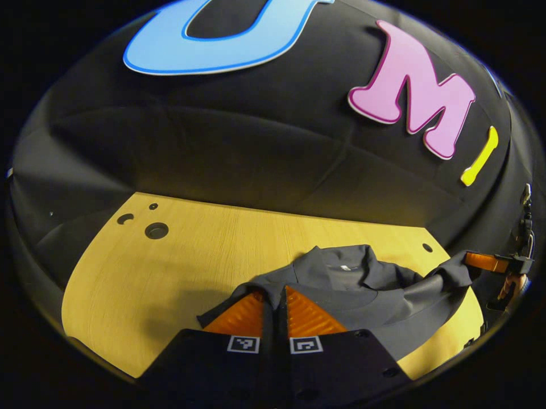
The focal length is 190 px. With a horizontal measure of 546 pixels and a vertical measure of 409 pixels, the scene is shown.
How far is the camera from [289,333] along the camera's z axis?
7.2 centimetres

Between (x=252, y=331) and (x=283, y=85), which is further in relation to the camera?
(x=283, y=85)

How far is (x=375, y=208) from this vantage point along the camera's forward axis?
448 millimetres

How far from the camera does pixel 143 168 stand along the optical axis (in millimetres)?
330

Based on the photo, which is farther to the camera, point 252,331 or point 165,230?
point 165,230

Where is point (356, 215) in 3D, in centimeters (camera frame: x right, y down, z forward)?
(23.8, 3.5, 48.1)

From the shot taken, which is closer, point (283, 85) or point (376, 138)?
point (283, 85)

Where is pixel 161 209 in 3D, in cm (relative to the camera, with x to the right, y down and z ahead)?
(-26.9, 1.3, 38.2)

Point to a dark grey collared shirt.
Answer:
(362, 289)

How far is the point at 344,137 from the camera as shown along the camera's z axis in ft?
0.922

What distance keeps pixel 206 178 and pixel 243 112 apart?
0.182m

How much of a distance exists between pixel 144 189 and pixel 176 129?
0.233 metres

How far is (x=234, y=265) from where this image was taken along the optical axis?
308 millimetres

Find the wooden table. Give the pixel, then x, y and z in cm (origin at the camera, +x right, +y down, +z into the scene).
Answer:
(152,273), at (-20.9, 13.3, 24.2)

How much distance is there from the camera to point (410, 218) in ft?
1.637

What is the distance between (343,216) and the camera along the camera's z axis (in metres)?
0.484

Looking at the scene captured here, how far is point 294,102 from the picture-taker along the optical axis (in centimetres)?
23.4

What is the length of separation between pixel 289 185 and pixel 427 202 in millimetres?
455

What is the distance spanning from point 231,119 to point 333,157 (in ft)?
0.646
